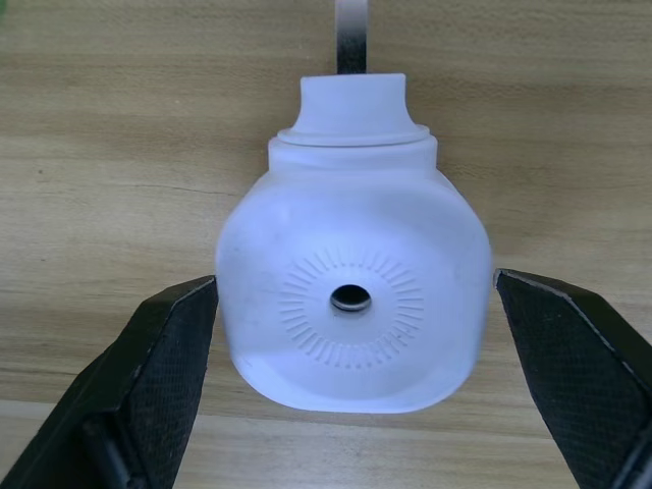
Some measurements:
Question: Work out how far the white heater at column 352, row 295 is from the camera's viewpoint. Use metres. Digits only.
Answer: 0.091

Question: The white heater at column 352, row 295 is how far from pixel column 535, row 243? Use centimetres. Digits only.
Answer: 5.7

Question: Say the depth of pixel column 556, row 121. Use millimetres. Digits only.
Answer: 99

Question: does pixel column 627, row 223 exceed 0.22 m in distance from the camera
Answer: No.

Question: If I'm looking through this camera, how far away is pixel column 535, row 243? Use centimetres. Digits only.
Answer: 11.0

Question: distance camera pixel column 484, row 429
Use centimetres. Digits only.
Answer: 13.6

